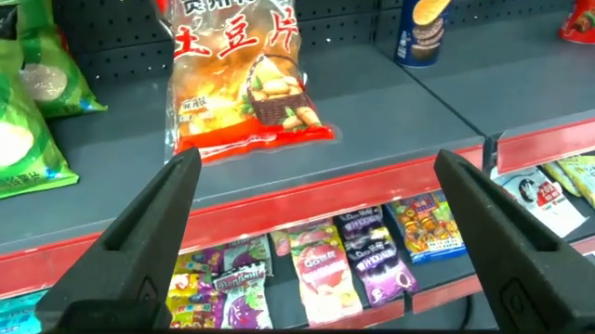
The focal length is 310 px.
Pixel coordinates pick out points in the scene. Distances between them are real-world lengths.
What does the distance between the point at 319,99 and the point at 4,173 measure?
0.36m

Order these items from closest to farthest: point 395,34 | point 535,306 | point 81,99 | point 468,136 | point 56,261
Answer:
1. point 535,306
2. point 56,261
3. point 468,136
4. point 81,99
5. point 395,34

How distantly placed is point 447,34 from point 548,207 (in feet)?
1.68

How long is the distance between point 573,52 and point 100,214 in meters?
0.69

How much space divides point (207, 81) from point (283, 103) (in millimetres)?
85

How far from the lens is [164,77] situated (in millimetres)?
503

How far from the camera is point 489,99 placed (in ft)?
1.31

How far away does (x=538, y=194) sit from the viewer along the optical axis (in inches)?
29.91

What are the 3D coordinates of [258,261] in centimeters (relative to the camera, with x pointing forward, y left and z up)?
(68.3, 9.1, -20.2)

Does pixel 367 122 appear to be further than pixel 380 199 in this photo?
Yes

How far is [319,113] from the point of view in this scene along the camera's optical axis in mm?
396

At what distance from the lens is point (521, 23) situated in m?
0.57

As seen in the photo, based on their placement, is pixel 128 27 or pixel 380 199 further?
pixel 128 27

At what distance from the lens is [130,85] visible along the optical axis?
485 millimetres

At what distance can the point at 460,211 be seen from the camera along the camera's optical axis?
0.11 m

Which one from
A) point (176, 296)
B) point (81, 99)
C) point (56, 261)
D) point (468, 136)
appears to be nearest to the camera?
point (56, 261)

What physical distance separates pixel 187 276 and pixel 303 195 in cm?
49.0

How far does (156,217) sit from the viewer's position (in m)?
0.09

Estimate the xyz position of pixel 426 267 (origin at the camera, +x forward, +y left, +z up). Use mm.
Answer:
(664, -274, -210)

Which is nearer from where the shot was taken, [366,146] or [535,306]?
[535,306]

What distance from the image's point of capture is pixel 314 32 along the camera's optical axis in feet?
1.68

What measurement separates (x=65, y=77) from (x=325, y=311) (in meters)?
0.59

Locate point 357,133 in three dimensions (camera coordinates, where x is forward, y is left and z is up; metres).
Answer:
(0.361, -0.068, 0.045)
